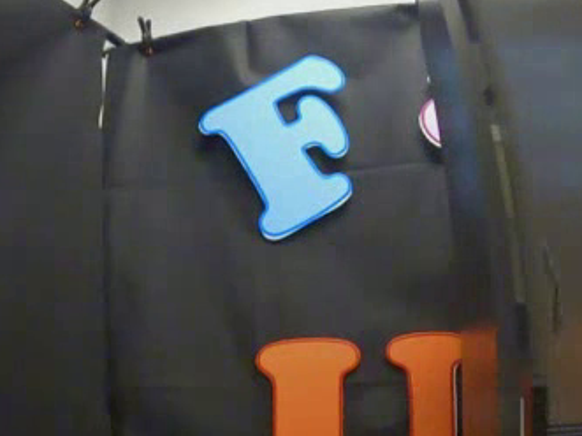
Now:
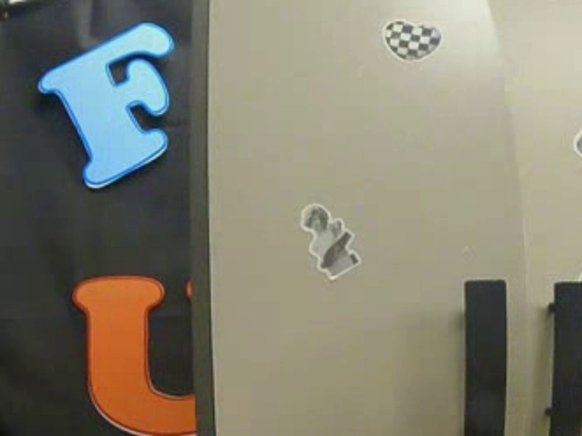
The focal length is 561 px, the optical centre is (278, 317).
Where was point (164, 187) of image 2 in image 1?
[352, 238]
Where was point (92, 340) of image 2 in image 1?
[278, 409]
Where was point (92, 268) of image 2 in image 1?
[275, 329]
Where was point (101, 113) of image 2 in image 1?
[273, 156]
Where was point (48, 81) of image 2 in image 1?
[209, 121]
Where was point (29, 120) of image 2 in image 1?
[190, 165]
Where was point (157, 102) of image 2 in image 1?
[336, 143]
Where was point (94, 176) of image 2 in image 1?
[271, 226]
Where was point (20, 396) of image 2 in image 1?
out of view
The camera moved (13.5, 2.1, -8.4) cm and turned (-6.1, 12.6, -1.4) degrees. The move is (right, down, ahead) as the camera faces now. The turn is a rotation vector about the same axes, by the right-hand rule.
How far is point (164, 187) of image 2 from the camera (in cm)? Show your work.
In image 1: (352, 238)
Lens distortion: too large to triangulate
Depth ≈ 95.9 cm
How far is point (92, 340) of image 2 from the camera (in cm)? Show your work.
In image 1: (278, 409)
Lens distortion: too large to triangulate
Depth ≈ 94.4 cm
